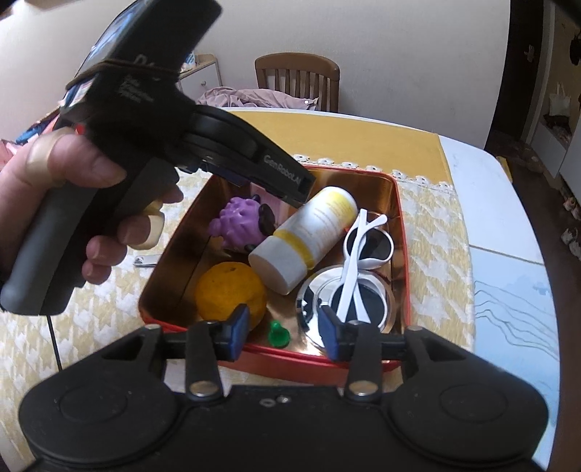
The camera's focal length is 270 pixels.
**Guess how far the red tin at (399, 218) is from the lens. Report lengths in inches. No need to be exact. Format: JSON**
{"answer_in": 8}

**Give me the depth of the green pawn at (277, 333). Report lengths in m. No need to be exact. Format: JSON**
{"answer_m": 0.20}

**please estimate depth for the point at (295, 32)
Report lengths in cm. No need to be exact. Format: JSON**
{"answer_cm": 86}

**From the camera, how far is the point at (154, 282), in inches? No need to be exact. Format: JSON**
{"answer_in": 7}

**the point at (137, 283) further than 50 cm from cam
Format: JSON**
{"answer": false}

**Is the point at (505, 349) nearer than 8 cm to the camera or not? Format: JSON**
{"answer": false}

